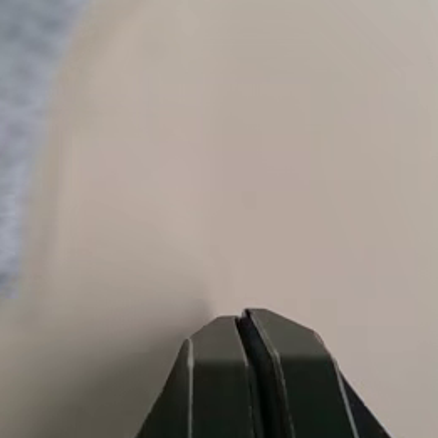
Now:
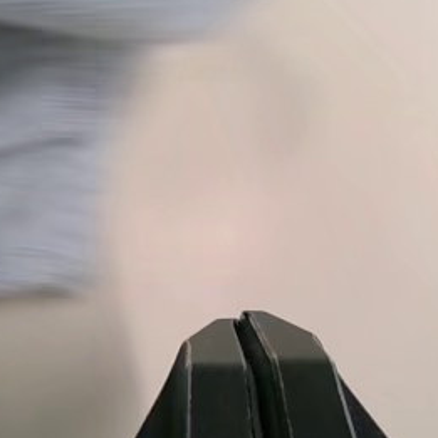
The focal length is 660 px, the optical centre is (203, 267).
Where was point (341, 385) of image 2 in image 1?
on the gripper
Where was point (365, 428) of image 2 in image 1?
on the gripper
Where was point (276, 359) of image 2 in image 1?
on the gripper
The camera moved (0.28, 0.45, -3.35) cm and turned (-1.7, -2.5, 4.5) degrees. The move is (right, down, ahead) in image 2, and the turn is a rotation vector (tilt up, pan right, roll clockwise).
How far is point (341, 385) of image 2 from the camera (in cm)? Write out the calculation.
In image 1: it moves with the camera, so can't triangulate
Depth by eye: about 7.4 cm
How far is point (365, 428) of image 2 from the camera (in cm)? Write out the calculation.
In image 1: it moves with the camera, so can't triangulate
Depth by eye: about 6.8 cm
